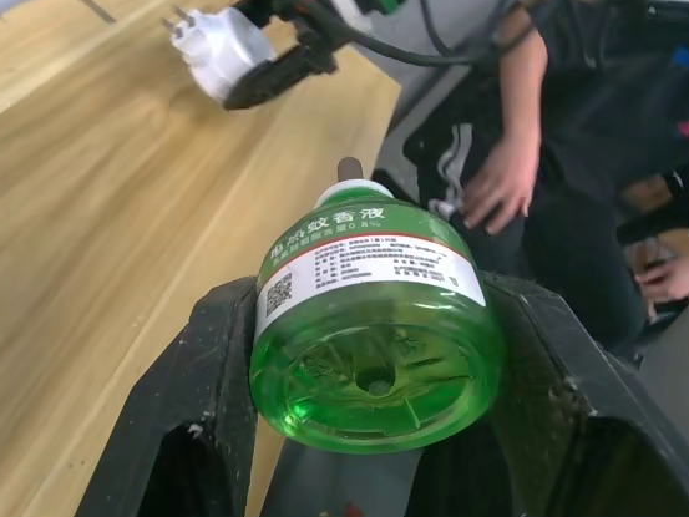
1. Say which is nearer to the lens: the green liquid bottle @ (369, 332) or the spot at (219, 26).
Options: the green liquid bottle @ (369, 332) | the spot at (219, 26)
the green liquid bottle @ (369, 332)
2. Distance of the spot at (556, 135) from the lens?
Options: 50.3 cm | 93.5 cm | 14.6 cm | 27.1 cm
93.5 cm
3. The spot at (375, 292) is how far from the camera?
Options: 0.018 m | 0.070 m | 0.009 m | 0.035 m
0.070 m
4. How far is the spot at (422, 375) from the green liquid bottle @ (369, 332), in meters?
0.016 m.
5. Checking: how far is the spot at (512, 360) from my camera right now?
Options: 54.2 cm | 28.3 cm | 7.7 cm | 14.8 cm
7.7 cm
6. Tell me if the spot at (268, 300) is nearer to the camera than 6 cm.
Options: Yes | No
No
